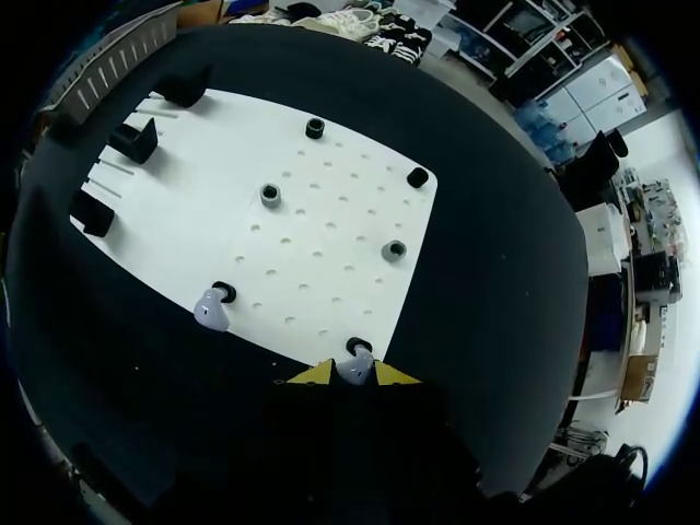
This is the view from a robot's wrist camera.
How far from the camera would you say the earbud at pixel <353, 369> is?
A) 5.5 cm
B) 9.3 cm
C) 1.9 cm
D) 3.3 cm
B
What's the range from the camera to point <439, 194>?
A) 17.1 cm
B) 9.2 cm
A
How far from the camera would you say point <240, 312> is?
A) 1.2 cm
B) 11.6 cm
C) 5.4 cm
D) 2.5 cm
B
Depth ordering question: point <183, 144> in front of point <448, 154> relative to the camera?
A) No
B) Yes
B
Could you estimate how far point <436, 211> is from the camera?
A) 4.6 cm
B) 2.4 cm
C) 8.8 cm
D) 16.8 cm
D
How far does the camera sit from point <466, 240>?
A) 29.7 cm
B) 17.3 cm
B
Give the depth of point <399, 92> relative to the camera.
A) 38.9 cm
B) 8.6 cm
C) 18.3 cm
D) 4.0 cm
C
